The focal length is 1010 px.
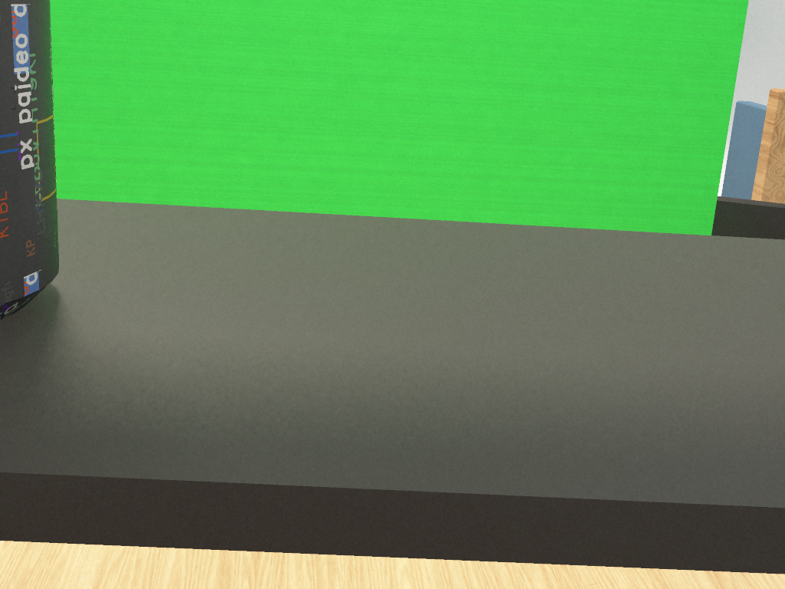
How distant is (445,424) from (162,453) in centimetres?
4.7

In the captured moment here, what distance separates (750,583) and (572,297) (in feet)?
1.534

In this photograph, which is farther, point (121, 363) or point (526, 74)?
point (526, 74)

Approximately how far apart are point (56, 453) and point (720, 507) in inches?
3.95

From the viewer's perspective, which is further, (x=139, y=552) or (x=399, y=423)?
(x=139, y=552)

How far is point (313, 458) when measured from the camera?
157 mm

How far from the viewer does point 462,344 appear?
21.2 cm

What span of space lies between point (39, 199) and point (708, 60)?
2.575 ft

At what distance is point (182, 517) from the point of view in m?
0.149

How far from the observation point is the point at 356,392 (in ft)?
0.602

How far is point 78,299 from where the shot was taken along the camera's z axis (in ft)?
0.736

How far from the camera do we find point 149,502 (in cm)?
14.9

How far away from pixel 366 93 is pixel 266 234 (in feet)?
1.951

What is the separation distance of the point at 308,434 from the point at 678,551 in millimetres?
61

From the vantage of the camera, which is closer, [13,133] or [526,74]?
[13,133]

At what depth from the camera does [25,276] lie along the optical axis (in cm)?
20.4

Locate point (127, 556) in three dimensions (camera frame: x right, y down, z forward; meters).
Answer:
(-0.164, 0.162, 0.625)

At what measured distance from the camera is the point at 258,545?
0.496ft

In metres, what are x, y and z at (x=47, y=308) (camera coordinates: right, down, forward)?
(-0.074, 0.003, 0.217)

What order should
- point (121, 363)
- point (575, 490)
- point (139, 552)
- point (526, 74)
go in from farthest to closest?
point (526, 74), point (139, 552), point (121, 363), point (575, 490)

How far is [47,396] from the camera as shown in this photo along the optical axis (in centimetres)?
17.3

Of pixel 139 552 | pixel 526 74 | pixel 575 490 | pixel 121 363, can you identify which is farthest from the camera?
pixel 526 74

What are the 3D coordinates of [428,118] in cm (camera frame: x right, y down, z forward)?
(3.2, -15.3, 87.7)
